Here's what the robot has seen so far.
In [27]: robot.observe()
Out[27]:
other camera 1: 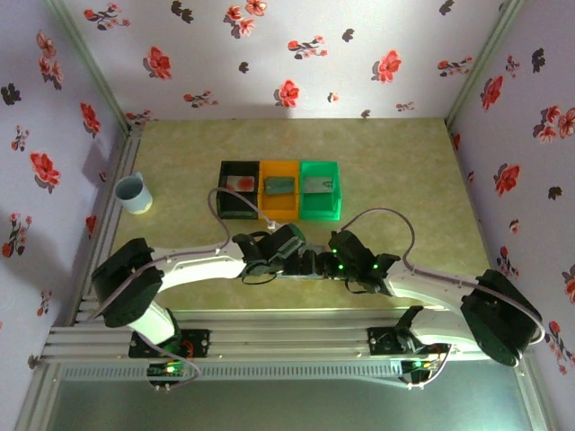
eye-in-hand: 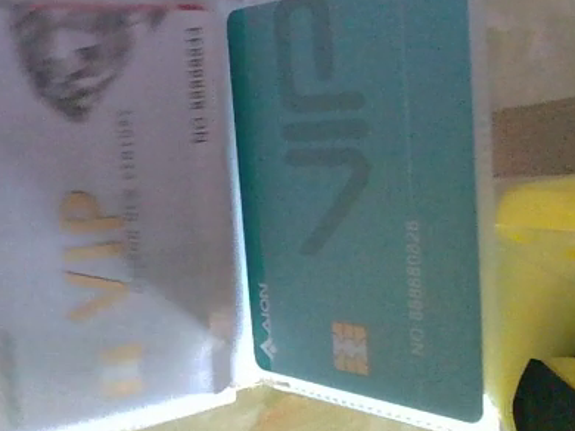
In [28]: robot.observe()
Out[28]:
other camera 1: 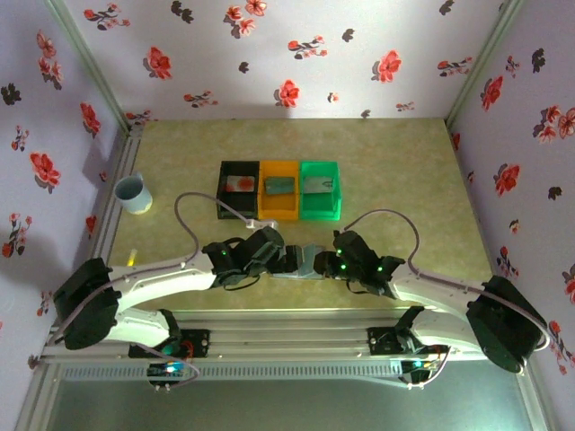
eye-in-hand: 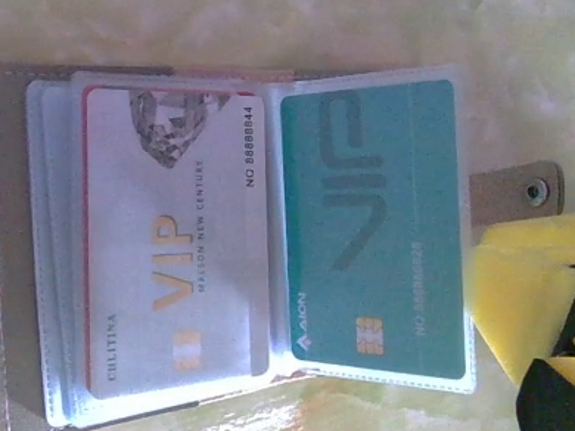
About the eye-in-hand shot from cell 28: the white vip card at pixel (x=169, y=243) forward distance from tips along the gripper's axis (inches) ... 2.6
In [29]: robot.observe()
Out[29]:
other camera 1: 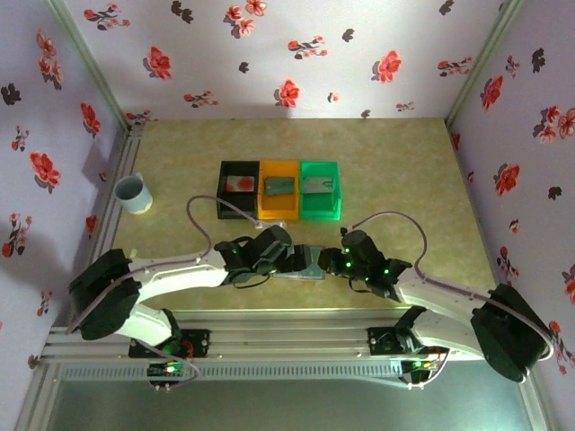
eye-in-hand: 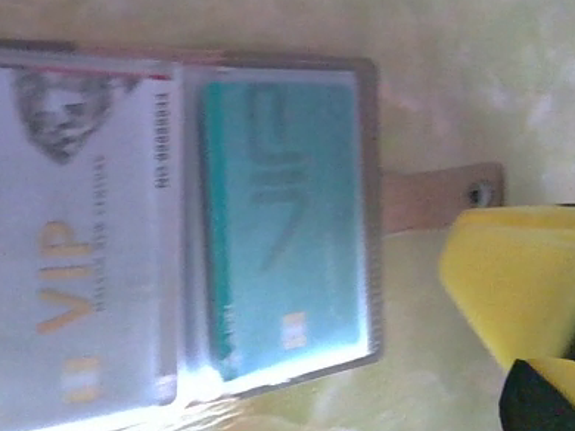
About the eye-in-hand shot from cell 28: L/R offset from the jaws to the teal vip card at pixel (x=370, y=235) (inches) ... right by 1.4
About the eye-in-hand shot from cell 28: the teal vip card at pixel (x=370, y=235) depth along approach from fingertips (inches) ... 2.7
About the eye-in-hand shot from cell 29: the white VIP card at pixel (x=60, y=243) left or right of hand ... left
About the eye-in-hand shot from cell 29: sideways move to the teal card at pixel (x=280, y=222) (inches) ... right by 0.4
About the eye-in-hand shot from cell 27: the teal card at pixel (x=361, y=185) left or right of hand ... right
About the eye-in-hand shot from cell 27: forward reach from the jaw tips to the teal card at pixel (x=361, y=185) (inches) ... 1.3
